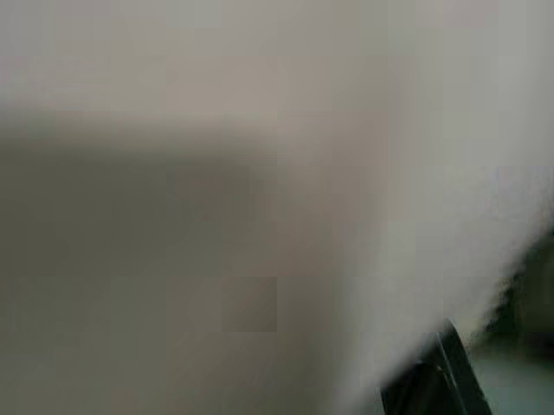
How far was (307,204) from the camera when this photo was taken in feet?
0.237

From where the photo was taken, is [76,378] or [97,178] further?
[76,378]

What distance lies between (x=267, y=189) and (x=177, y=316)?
2.8 cm

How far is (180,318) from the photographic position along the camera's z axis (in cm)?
6.2

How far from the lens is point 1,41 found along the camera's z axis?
0.068 metres

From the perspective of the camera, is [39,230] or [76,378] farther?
[76,378]

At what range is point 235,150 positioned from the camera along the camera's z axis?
66mm

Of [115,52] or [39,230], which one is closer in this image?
[39,230]

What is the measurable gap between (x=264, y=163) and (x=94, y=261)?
3.5 centimetres

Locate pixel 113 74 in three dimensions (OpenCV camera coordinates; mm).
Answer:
(-37, -29, 77)

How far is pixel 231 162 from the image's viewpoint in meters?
0.065

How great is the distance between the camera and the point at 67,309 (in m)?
0.064

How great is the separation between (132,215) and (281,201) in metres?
0.036

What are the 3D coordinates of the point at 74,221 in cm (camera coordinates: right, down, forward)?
(-3.2, 0.2, 5.4)

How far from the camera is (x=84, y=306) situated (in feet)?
0.237

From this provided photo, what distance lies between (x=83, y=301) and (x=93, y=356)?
33mm

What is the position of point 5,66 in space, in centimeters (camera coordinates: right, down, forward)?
(-5.3, -2.7, 6.8)

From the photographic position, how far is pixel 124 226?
7.9 cm

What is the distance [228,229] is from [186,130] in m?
0.022

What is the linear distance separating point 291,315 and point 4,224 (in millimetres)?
50

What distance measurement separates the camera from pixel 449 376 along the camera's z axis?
0.204 ft
